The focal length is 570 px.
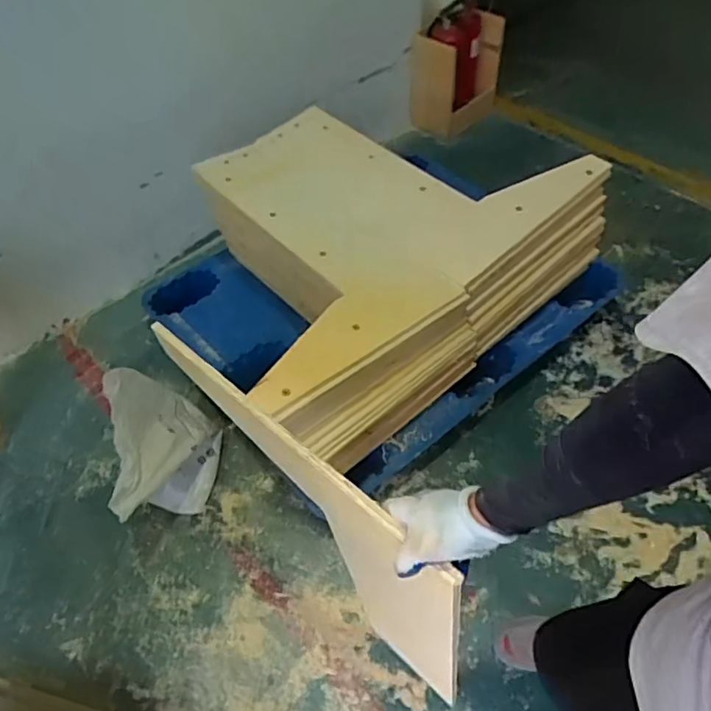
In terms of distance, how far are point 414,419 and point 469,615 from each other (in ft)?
1.580

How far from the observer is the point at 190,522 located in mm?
1509

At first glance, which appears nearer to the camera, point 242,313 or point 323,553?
point 323,553

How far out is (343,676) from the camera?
127.3 centimetres

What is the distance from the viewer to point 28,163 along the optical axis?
5.675ft

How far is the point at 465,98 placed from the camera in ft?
8.434

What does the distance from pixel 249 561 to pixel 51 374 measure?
962 mm

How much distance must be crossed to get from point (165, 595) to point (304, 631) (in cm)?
36.2

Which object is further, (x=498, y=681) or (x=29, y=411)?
(x=29, y=411)

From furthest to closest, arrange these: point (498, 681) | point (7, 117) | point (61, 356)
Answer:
point (61, 356) > point (7, 117) > point (498, 681)

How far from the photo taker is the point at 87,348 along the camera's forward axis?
1.922 metres

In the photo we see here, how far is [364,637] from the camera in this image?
1.320 meters

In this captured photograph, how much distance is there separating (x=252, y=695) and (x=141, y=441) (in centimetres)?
62.1

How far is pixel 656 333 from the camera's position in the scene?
34.6 centimetres

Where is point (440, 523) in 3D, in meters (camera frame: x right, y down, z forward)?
(0.080, 0.158, 0.532)

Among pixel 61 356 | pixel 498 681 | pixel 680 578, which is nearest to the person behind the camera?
pixel 498 681

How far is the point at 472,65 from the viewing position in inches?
95.35

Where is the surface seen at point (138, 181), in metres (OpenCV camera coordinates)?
(-0.712, -0.572, 1.864)

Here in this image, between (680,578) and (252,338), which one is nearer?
(680,578)

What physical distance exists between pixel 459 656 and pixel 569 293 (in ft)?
3.905

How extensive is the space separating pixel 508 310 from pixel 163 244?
124.8 cm

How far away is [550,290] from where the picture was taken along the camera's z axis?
5.722 ft

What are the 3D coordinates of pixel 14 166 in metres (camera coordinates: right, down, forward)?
(-1.032, -0.571, 1.718)
